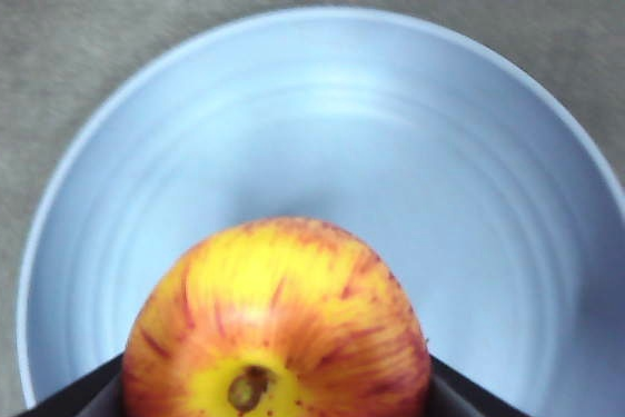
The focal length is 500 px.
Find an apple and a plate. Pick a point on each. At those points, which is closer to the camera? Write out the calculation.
Apple: at (275, 375), depth: about 10.0 cm
Plate: at (376, 122), depth: about 18.4 cm
Depths: 10.0 < 18.4
Answer: apple
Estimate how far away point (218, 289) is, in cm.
9.9
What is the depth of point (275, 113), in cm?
18.2
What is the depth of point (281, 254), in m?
0.101
